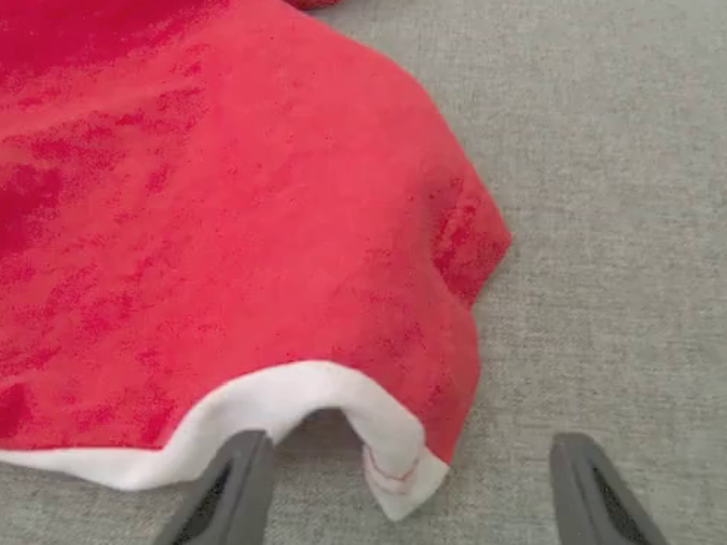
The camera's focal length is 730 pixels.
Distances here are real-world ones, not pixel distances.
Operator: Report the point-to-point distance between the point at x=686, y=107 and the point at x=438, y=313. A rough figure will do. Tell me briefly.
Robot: Around 132 mm.
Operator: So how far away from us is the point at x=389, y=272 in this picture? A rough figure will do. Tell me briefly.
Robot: Maybe 139 mm.
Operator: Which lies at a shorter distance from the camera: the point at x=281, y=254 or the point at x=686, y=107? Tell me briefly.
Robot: The closer one is the point at x=281, y=254.
